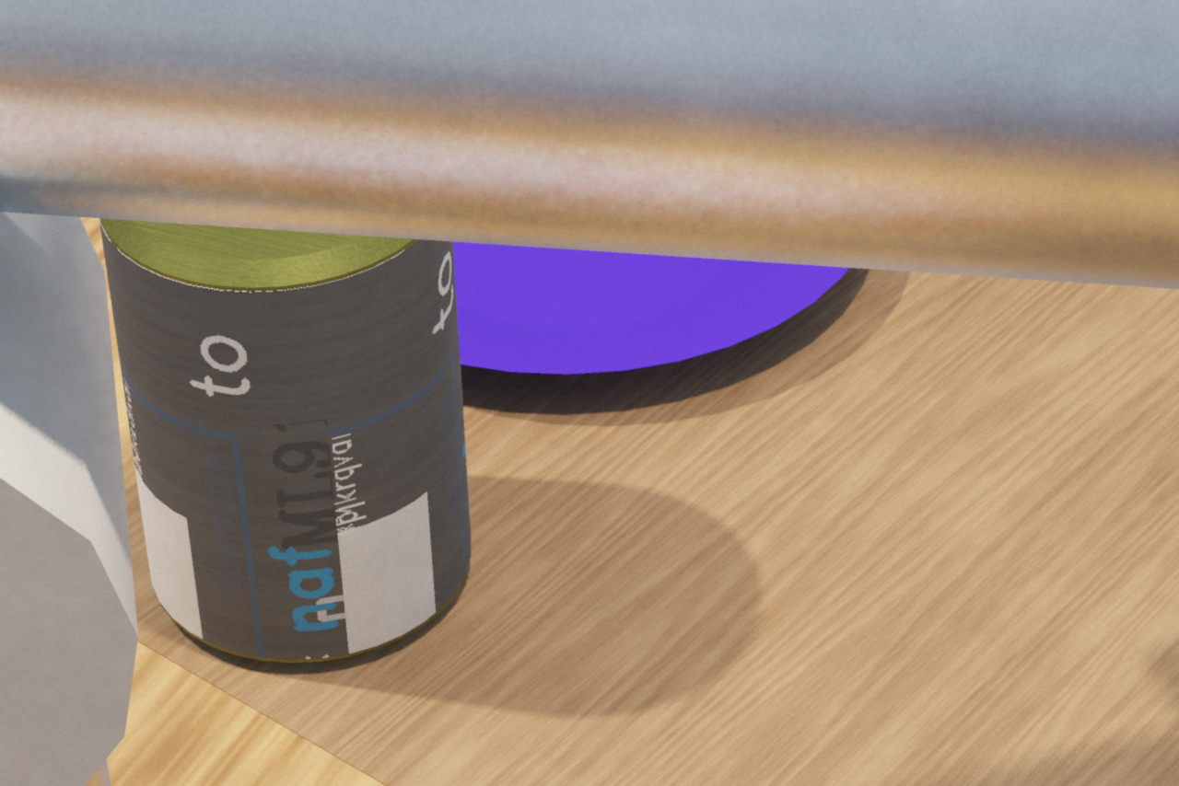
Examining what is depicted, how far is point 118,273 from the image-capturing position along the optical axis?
64.1 centimetres

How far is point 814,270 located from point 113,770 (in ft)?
0.74

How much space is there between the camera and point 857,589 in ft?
2.31

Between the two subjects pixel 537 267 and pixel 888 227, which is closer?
pixel 888 227

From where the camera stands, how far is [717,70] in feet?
1.46

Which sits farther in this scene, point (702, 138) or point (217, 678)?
point (217, 678)

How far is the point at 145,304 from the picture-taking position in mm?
636

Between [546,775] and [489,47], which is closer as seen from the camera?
[489,47]

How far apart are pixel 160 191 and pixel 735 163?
0.276 feet

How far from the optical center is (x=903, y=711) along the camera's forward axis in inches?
26.49

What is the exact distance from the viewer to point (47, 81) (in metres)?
0.41

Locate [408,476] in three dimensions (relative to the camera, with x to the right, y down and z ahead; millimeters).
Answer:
(-39, 18, 666)

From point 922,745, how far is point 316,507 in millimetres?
140

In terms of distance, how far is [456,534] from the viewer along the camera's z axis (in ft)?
2.27

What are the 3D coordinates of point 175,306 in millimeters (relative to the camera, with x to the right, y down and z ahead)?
(-84, -18, 631)

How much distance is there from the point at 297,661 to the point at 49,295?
227mm

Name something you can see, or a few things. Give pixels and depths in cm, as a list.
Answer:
- can [293, 432]: 64.5 cm

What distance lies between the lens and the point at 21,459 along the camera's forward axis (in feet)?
1.41
